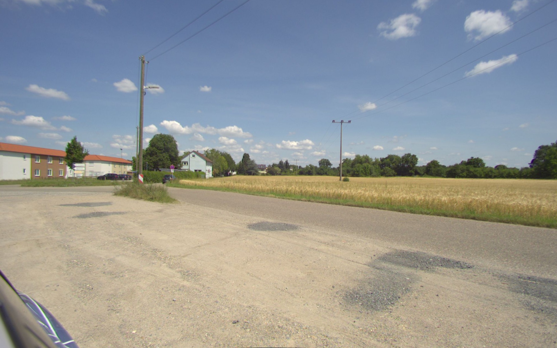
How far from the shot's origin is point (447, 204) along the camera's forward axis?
36.2ft

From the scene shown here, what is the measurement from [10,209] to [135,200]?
4869 mm

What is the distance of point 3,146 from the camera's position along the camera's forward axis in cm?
5671

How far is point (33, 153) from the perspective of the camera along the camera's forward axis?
62.0 meters

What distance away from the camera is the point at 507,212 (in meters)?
9.66

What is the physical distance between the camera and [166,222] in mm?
8722

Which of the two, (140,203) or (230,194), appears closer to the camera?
(140,203)

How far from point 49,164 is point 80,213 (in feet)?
235

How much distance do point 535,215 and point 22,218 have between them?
16.4 metres

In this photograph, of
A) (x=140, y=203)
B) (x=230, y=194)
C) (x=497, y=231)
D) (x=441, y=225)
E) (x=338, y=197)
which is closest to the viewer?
(x=497, y=231)

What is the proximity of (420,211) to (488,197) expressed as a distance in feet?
8.66

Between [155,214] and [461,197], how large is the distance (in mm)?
11345

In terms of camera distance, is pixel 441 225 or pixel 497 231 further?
pixel 441 225

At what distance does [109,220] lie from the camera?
9013 millimetres

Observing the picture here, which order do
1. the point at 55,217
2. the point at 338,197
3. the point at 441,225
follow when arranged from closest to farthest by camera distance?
the point at 441,225 → the point at 55,217 → the point at 338,197

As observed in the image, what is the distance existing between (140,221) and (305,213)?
5.30m

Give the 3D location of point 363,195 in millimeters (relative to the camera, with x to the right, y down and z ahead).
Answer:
(4284, 1042, 13865)

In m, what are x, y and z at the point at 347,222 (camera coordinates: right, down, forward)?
(2.11, 1.38, 8.26)

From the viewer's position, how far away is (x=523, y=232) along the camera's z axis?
22.3ft

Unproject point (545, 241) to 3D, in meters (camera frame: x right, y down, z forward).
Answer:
(5.54, 1.36, 5.91)

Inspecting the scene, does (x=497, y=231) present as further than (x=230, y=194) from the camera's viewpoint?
No

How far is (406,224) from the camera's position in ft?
26.1

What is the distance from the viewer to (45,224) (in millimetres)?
8303
